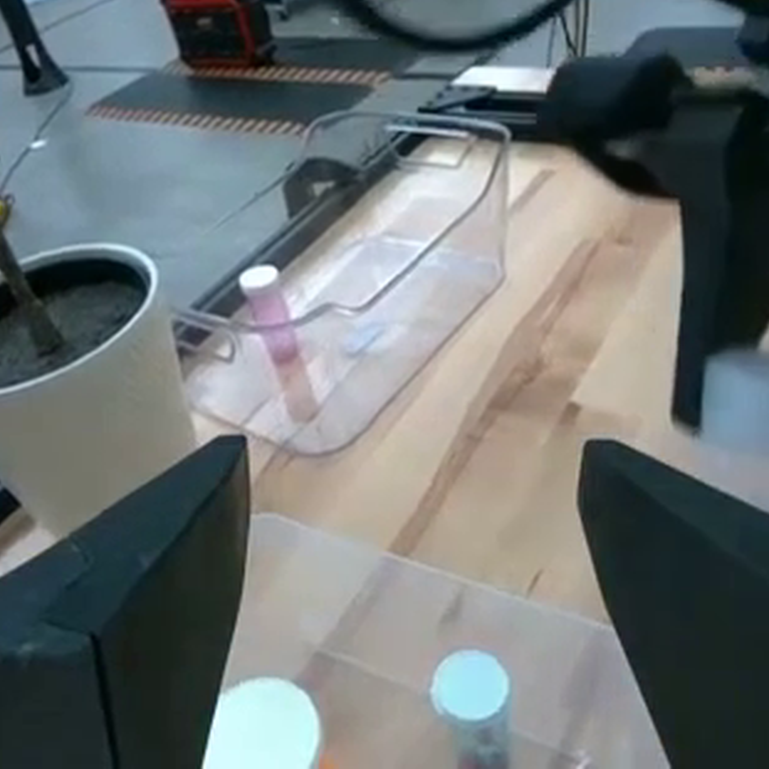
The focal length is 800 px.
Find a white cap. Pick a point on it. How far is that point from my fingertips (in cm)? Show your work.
Where the fingertips would meet: pixel (419, 471), depth ≈ 11.0 cm
White cap: pixel (473, 678), depth ≈ 27.9 cm
Ahead = object depth − fingertip depth = 27.9 − 11.0 = 16.9 cm
Right of the fingertips ≈ 3.5 cm
Down from the fingertips ≈ 10.2 cm
Total distance = √(ahead² + right² + down²) = √(16.9² + 3.5² + 10.2²) = 20.0 cm
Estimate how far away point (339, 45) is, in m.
3.89
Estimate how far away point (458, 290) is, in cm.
58.8
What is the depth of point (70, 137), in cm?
365.2
